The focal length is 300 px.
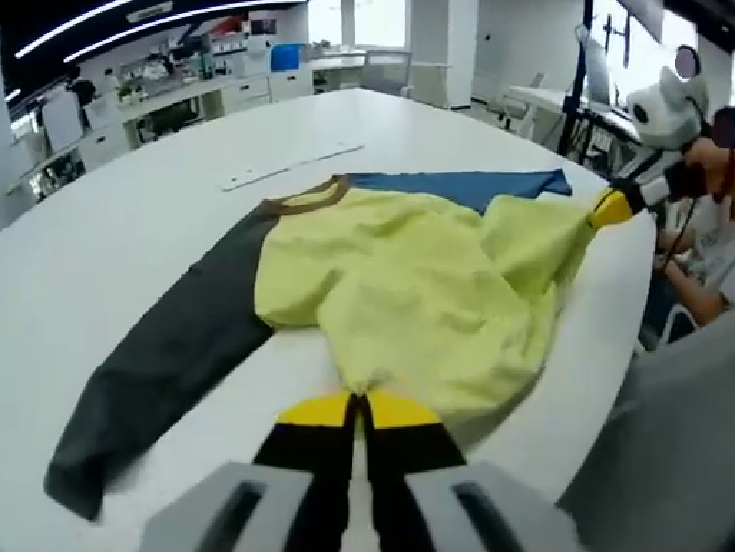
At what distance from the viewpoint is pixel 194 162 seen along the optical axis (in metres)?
0.567

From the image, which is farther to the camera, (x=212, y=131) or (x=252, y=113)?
(x=252, y=113)

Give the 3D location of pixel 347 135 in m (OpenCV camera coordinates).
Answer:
(-0.044, -0.320, 0.637)

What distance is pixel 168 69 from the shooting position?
12.250 feet

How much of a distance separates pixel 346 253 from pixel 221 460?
0.242m

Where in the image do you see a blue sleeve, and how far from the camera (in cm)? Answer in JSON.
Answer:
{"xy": [470, 188], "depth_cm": 45.6}

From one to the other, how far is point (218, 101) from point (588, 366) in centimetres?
262.9

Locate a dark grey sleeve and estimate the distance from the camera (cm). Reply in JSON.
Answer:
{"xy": [155, 362], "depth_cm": 22.4}

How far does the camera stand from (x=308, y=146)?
58.9cm

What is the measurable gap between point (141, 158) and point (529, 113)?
8.540 feet

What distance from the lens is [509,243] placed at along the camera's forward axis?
286mm

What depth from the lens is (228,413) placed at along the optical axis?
8.00 inches

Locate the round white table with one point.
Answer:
(55, 260)

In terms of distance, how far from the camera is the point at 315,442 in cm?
7.7

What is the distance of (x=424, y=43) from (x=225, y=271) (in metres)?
4.796

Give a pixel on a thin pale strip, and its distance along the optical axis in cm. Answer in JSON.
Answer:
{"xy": [288, 164], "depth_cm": 52.4}

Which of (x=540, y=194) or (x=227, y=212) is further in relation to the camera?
(x=540, y=194)

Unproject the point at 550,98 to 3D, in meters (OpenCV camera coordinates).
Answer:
(1.435, -1.345, 1.713)

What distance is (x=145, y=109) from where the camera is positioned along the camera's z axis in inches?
62.50

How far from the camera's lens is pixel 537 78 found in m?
2.316

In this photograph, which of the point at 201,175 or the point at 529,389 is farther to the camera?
the point at 201,175
